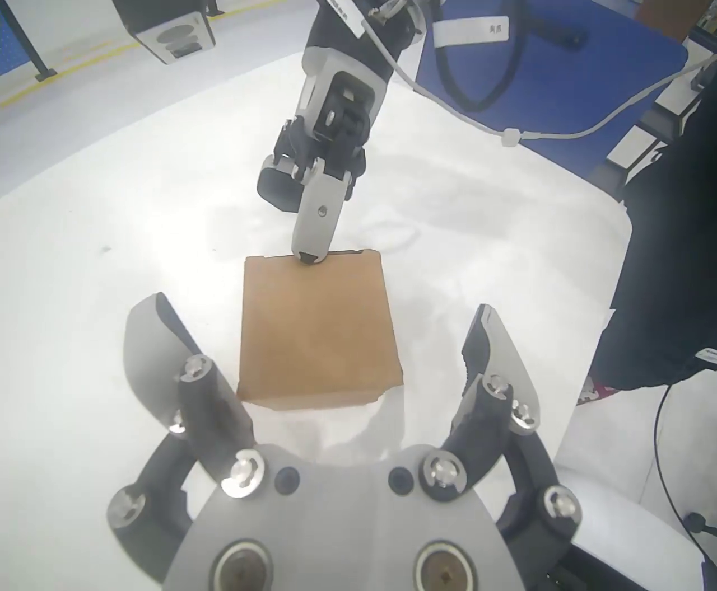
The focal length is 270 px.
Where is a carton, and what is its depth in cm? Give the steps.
Position in the image: (316, 324)
Edges: (241, 335), (392, 325)
Span in the image = √((392 − 241)² + (335 − 325)²) = 151 px
Physical span ≈ 7.9 cm
Distance from the camera = focal length × physical span ÷ span in the image = 270 × 7.9 ÷ 151 = 14.1 cm
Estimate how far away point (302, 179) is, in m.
0.150
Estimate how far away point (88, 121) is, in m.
1.411
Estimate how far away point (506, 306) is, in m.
0.248
